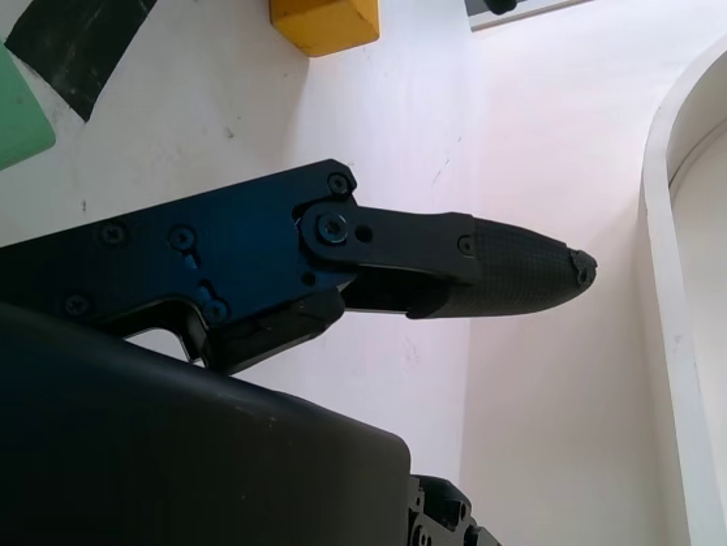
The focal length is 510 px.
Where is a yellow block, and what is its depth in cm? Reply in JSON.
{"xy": [322, 22], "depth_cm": 26.4}
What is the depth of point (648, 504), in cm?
57.6
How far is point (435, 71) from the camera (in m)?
0.54
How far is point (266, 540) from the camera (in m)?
0.07
